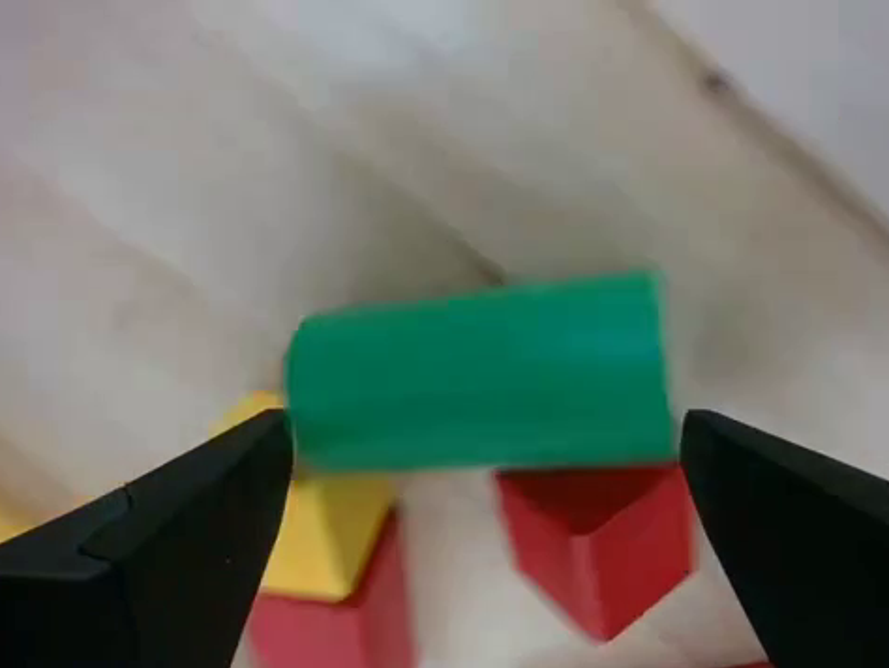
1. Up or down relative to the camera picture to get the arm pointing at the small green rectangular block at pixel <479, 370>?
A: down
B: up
B
